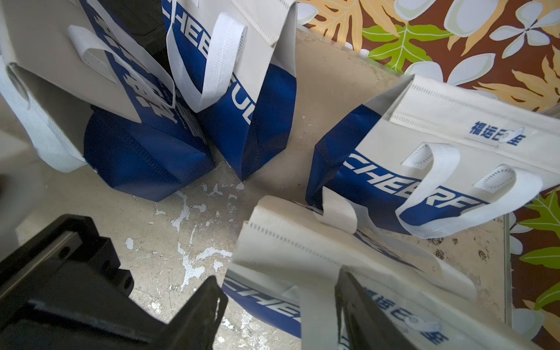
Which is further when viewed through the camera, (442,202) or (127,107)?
(442,202)

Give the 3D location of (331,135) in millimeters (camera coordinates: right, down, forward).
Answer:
(86, -59, 319)

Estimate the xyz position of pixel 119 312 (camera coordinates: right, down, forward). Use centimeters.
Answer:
(-7.3, 5.9, 9.0)

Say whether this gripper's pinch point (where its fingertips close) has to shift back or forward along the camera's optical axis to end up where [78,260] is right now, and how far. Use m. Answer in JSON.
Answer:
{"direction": "forward", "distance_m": 0.018}

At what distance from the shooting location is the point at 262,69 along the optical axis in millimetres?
172

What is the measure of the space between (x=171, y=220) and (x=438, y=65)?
69.0cm

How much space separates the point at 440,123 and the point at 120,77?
0.286m

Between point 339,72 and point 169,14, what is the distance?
377 mm

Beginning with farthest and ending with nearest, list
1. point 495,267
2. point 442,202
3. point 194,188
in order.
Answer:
point 495,267 → point 194,188 → point 442,202

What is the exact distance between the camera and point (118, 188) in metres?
0.230

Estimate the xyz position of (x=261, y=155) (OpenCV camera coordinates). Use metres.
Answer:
(-0.029, -0.030, 0.334)

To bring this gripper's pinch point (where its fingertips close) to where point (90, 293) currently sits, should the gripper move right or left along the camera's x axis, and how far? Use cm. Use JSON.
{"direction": "left", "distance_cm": 8.7}

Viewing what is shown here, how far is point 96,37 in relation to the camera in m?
0.151

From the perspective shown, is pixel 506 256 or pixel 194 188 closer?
pixel 194 188

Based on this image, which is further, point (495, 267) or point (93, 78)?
point (495, 267)

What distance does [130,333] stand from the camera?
0.087m

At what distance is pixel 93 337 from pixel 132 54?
26.8 centimetres

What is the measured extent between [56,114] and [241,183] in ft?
0.836

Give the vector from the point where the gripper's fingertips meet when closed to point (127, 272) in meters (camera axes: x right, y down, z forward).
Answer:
(-0.109, 0.015, 0.046)

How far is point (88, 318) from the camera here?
84 mm

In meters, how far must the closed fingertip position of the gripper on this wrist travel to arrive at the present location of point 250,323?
0.268

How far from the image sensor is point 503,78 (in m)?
0.461

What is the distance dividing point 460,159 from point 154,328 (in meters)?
0.258

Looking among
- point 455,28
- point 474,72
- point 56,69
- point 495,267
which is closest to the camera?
point 56,69

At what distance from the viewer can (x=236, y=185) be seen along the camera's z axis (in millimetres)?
364

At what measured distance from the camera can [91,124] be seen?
18.0cm

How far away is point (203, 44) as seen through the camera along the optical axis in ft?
0.780
